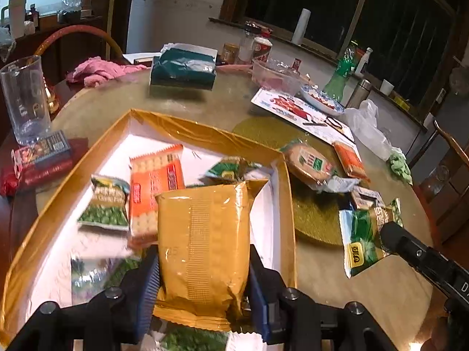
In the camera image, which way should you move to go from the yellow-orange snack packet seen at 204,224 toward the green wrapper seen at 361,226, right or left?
right
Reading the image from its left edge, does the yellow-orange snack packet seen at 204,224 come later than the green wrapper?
no
